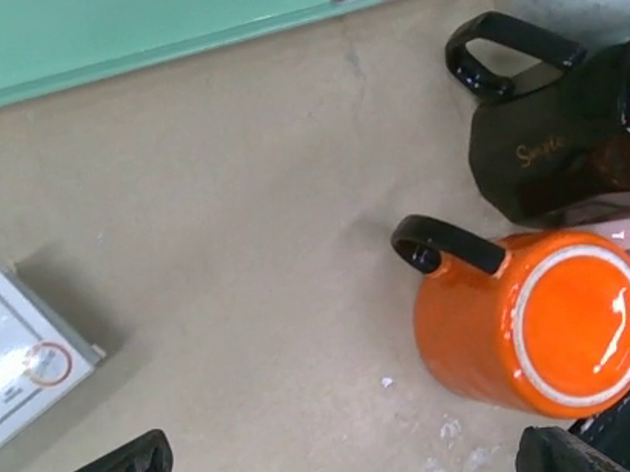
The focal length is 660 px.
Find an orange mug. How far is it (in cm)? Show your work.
Location: (533, 325)
Endpoints: (511, 406), (526, 233)
Span in the image = √((526 - 511)² + (406 - 233)²) = 174 px
Real span ≈ 7.5 cm
Depth = focal length · real span / span in the image = 660 · 7.5 / 174 = 28.4 cm
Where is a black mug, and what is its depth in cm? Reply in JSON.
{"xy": [610, 117], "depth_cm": 26.3}
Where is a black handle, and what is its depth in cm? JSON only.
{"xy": [424, 239], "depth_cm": 29.5}
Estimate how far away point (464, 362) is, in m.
0.31
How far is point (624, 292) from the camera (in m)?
0.29
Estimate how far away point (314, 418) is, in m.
0.33
